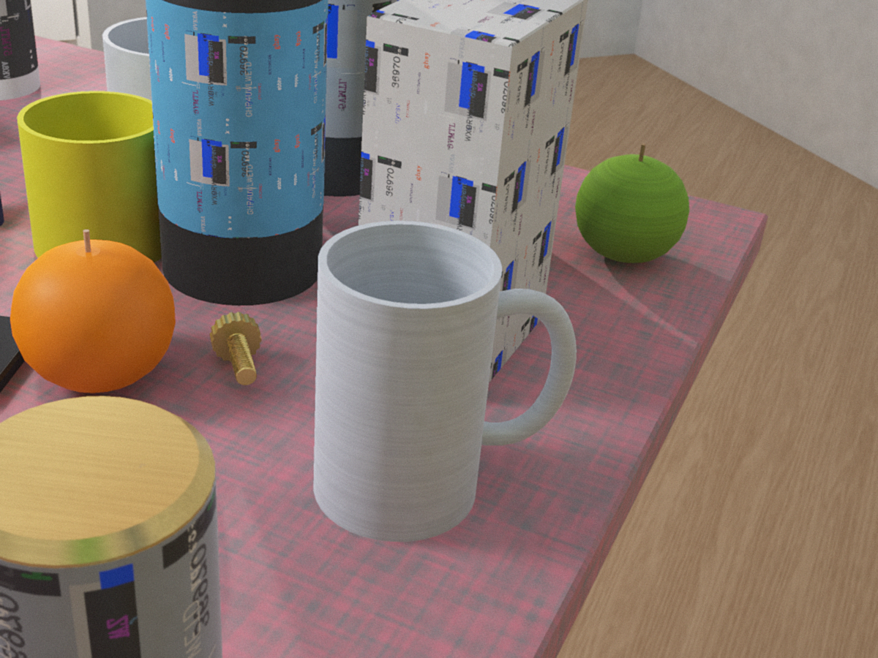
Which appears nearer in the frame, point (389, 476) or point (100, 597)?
point (100, 597)

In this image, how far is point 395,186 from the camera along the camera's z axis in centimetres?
49.5

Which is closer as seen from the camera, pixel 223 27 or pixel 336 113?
pixel 223 27

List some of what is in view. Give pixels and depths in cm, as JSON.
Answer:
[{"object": "bolt", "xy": [237, 343], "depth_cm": 53.0}, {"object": "mug", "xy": [91, 171], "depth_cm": 57.7}]

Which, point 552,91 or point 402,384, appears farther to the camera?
point 552,91

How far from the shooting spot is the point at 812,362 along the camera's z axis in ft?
7.602

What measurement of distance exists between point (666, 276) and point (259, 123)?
0.845ft

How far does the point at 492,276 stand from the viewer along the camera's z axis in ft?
1.359

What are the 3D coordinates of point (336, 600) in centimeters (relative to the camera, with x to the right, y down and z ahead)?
(-3.8, 10.1, 41.7)

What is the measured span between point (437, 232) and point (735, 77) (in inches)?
132.53

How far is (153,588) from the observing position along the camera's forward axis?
274 millimetres

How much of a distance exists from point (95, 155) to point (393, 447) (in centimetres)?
25.6

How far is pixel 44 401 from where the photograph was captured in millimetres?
509

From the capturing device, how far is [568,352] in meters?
0.449

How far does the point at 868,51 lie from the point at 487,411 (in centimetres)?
292.0

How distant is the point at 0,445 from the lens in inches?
11.34

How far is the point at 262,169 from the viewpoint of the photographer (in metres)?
0.555

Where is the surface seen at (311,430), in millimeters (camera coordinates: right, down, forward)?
(-57, 46, 505)
